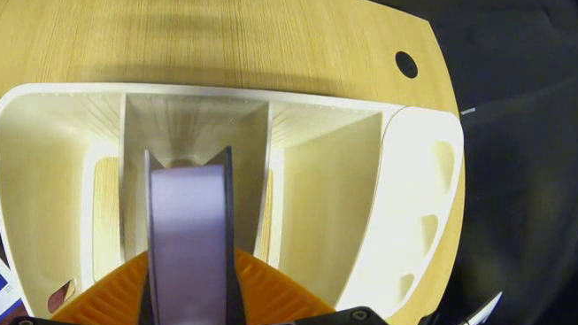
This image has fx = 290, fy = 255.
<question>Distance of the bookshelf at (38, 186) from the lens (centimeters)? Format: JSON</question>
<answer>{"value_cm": 15.5}</answer>
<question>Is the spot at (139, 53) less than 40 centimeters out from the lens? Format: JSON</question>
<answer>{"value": true}</answer>
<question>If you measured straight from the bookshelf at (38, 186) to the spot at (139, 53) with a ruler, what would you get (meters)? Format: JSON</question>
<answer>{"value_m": 0.234}</answer>
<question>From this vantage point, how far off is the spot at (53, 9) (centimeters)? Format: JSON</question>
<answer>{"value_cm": 24.2}</answer>
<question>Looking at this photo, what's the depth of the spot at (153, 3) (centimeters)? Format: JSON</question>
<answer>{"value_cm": 30.4}</answer>
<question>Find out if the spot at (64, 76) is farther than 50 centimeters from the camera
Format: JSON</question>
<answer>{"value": false}</answer>
